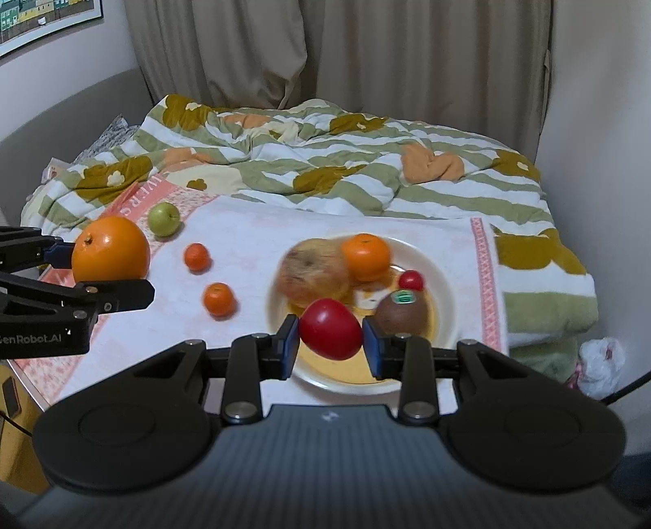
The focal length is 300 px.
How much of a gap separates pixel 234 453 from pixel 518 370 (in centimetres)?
7.4

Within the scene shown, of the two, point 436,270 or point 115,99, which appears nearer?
point 436,270

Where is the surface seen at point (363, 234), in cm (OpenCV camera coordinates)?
(4.0, -1.7, 34.7)

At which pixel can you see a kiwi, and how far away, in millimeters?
(400, 315), 270 millimeters

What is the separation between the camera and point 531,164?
96.8 centimetres

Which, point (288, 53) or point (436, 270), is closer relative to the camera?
point (436, 270)

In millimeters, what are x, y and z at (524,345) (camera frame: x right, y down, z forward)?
(368, 179, 466)

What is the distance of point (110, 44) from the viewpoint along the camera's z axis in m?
1.09

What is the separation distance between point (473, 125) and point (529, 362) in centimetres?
120.8

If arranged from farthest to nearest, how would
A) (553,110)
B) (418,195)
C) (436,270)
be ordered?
(553,110), (418,195), (436,270)

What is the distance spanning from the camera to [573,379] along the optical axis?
511mm

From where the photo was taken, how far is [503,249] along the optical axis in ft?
1.79

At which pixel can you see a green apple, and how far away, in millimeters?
(163, 219), 418 millimeters

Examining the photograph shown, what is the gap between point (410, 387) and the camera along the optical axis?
0.07 metres

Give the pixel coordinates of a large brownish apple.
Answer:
(313, 277)

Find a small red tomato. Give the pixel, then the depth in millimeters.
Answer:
[411,280], 320 millimeters

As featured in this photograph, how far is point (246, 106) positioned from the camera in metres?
1.42

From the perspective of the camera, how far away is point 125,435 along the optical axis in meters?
0.04

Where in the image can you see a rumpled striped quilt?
(326, 162)

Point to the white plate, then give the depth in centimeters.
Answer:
(443, 281), 31.7 centimeters

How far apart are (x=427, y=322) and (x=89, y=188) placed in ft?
3.92

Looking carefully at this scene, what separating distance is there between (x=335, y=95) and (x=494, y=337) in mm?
1409

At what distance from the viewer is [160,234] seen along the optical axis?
427mm
